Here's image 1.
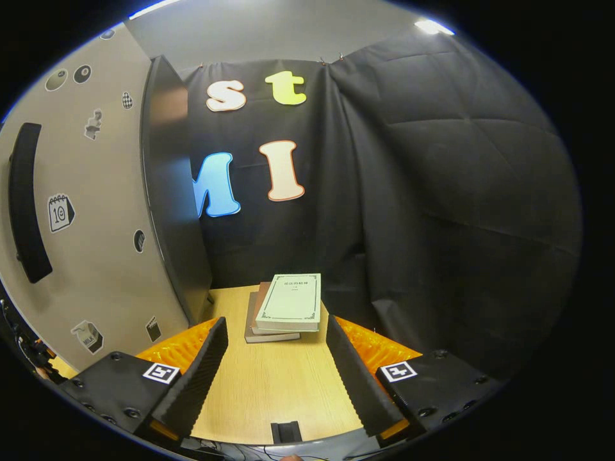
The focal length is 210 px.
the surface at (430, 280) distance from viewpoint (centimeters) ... 57.4
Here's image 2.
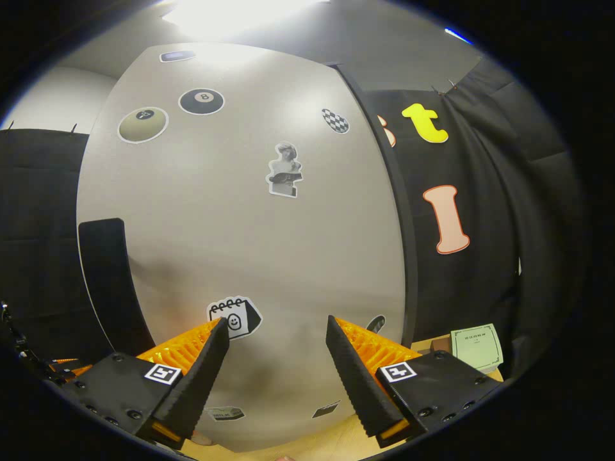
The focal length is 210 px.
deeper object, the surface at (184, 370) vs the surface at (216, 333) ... surface at (216, 333)
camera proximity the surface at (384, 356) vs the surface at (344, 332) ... surface at (384, 356)
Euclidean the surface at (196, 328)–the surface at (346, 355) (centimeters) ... 9.7
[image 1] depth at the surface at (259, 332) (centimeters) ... 47.4
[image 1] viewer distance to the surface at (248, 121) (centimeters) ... 74.1
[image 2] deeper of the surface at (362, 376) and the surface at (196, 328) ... surface at (196, 328)
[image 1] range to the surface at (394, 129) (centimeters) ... 59.1
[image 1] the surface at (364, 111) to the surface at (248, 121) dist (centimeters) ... 49.3
